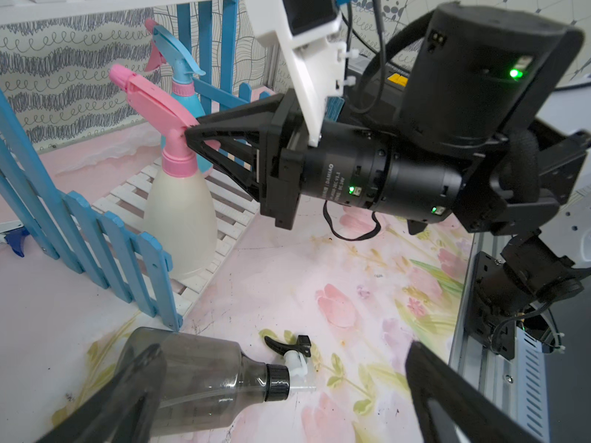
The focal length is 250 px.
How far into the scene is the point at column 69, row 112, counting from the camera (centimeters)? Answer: Its depth is about 44.1 centimeters.
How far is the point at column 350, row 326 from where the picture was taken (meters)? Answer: Maybe 0.366 meters.
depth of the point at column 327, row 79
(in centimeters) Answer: Around 15.7 centimeters.
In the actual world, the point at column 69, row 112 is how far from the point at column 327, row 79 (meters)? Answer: Roughly 0.536 meters.
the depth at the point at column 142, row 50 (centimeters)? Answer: It's 48.5 centimeters away.
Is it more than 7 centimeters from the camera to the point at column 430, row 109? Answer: Yes
